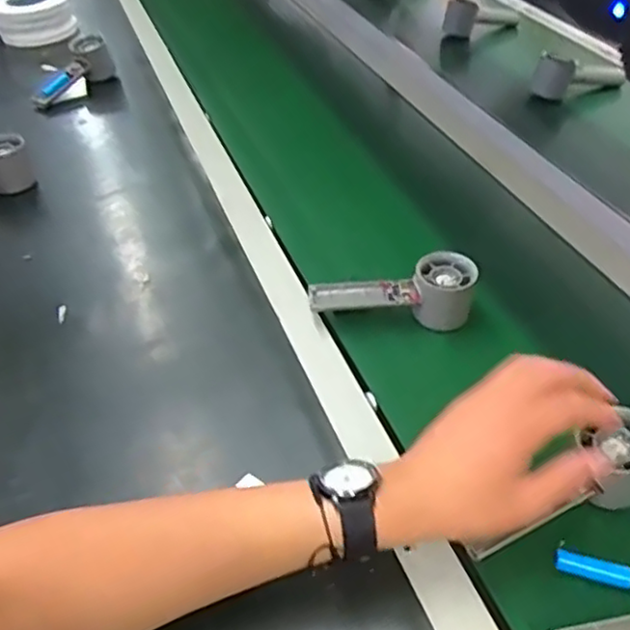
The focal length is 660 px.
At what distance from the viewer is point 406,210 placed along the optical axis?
1.837 m

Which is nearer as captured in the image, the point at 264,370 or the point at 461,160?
the point at 264,370

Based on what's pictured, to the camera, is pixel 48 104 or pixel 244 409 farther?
pixel 48 104

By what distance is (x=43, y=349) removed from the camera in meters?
0.654

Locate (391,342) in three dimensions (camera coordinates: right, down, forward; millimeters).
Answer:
(75, 27, 650)

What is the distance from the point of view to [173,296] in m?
0.690

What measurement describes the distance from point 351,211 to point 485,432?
1.536 m

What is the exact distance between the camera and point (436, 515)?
411 mm

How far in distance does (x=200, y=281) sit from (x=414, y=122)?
1.140m

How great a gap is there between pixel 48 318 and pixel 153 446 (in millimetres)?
174

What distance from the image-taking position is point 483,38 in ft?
4.009

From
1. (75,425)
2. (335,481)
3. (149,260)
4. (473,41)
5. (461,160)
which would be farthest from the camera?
(461,160)

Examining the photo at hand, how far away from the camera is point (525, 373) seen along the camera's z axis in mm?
442

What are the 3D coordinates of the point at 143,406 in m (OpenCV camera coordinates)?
(-0.162, 0.087, 0.628)

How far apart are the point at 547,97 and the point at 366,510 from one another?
82.6cm

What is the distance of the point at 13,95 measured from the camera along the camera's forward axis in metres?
0.998

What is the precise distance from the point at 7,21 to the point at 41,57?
0.075 meters

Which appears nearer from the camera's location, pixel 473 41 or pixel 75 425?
pixel 75 425

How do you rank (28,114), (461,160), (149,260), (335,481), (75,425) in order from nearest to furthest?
(335,481) → (75,425) → (149,260) → (28,114) → (461,160)

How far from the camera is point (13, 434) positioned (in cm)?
59.9

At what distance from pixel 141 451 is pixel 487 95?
1.090 m

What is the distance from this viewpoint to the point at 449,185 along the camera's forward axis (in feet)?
5.763

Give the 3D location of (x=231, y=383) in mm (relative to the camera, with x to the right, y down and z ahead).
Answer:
(-81, 66, 643)
